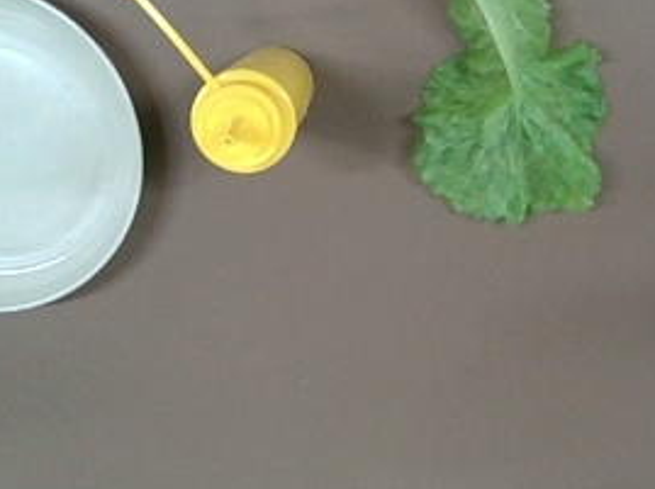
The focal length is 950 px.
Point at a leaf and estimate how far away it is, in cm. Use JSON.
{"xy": [512, 113], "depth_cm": 54.2}
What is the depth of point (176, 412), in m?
0.611
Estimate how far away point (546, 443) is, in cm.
61.5
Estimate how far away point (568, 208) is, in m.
0.571
